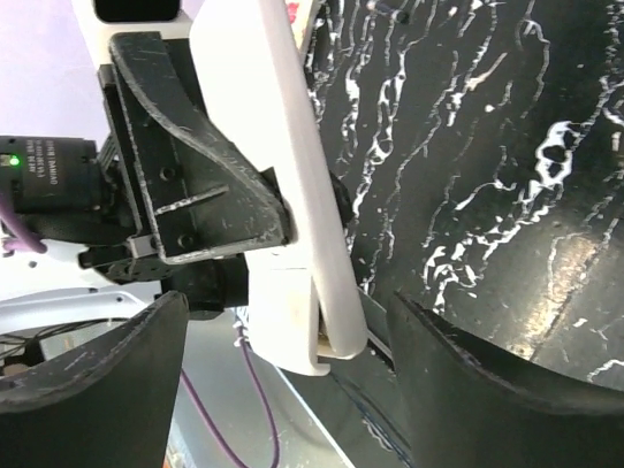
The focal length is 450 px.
<question>What's the z-distance of pixel 176,377 from the camera?
A: 13 centimetres
B: 22 centimetres</question>
<answer>A</answer>
<question>From the camera's point of view, is pixel 350,216 or pixel 608,81 farther away?
A: pixel 608,81
B: pixel 350,216</question>
<answer>A</answer>
<question>Which one is closer up, pixel 109,225 or pixel 263,430?
A: pixel 263,430
B: pixel 109,225</question>
<answer>B</answer>
<question>Range to pixel 219,150?
A: 16 centimetres
B: 30 centimetres</question>
<answer>A</answer>
<question>Please report the distance between the lens and pixel 126,231.
A: 30 centimetres
B: 54 centimetres
C: 16 centimetres
D: 9 centimetres</question>
<answer>A</answer>
